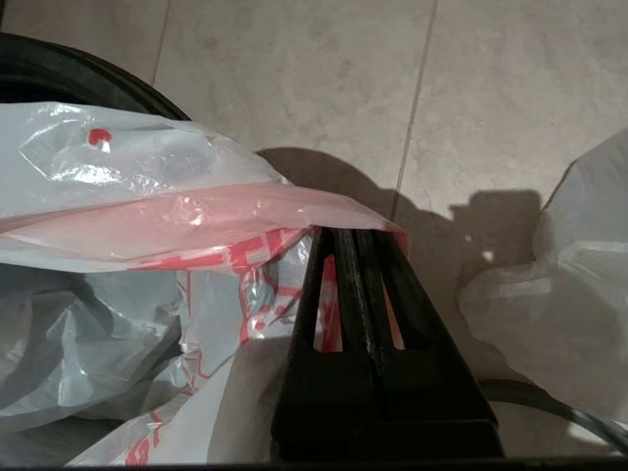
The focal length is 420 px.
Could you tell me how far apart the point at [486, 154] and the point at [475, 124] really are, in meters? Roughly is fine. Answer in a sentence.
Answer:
Taking depth into account, the point at [486, 154] and the point at [475, 124] are 0.03 meters apart.
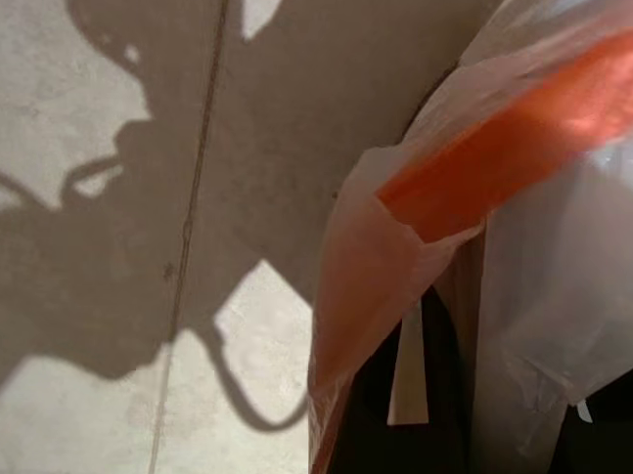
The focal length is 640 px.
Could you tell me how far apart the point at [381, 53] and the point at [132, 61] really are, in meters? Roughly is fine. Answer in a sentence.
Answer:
Taking depth into account, the point at [381, 53] and the point at [132, 61] are 0.13 meters apart.
